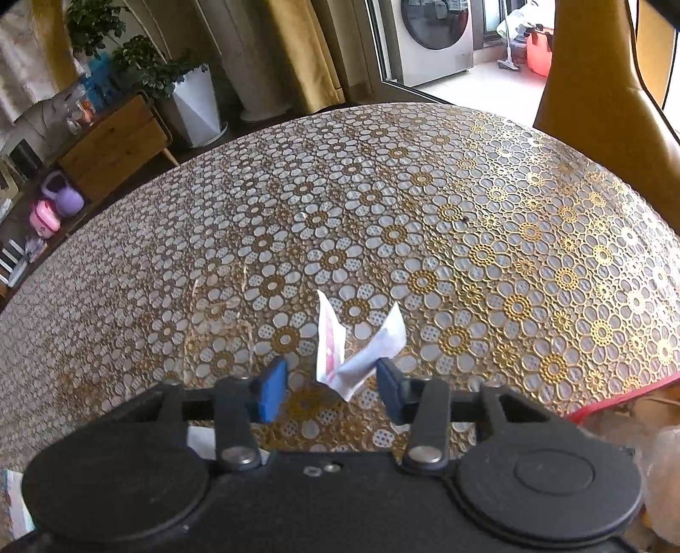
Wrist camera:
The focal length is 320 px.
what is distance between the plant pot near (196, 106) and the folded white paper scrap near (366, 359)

1470 mm

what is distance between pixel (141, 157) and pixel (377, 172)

1367 mm

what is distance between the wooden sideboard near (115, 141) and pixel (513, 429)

1536 mm

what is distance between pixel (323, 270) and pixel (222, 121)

1515 mm

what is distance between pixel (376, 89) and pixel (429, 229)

1246 mm

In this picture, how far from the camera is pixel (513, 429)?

65 mm

